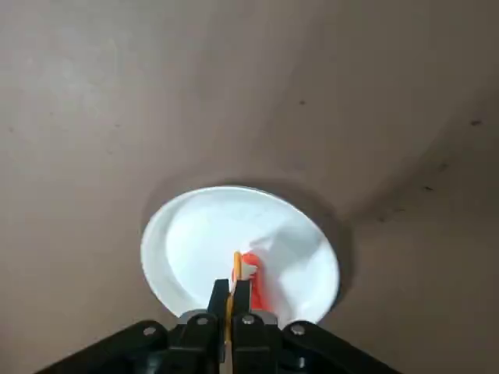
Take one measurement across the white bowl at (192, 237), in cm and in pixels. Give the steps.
Physical size ≈ 18.2 cm
Edges: (141, 244), (338, 265)
Apparent size = √((338 − 141)² + (265 − 244)²) = 198 px
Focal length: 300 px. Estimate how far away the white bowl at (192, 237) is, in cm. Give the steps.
Distance = focal length × physical size ÷ apparent size = 300 × 18.2 ÷ 198 = 27.6 cm
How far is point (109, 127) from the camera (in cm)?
25.8
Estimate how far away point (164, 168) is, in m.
0.267
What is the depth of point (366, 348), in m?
0.324
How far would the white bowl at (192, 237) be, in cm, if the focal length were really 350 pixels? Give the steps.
Distance = focal length × physical size ÷ apparent size = 350 × 18.2 ÷ 198 = 32.2 cm
